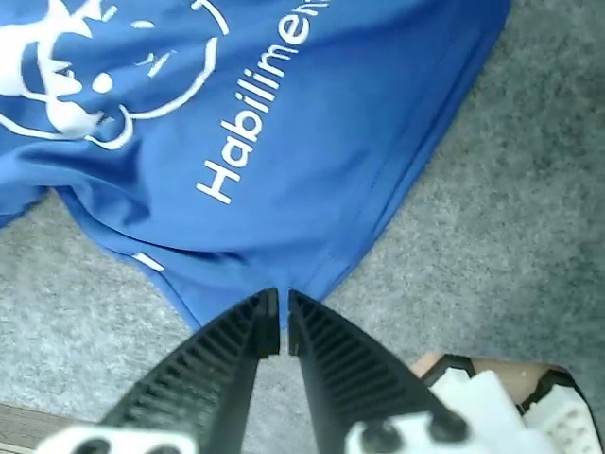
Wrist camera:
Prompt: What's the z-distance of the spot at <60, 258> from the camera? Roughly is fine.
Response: 25cm

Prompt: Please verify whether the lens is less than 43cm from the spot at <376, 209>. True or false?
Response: true

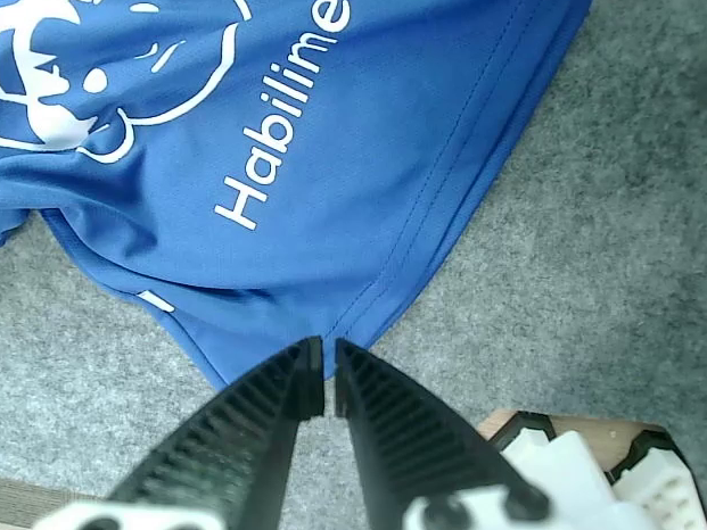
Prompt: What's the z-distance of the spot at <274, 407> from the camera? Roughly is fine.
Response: 10cm

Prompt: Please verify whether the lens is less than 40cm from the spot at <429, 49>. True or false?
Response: true

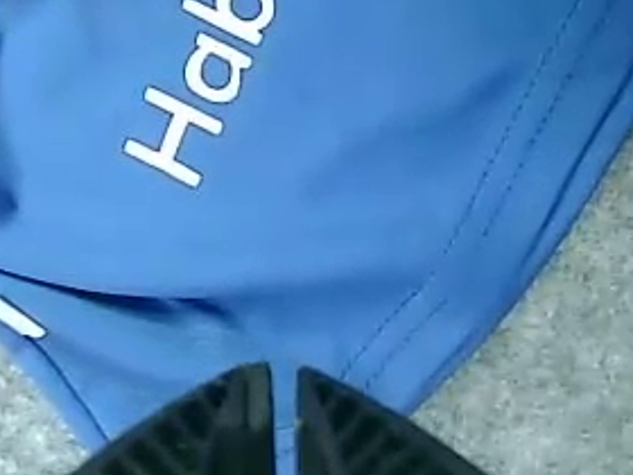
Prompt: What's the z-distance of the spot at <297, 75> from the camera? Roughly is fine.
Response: 22cm

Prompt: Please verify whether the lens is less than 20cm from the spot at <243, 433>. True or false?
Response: true

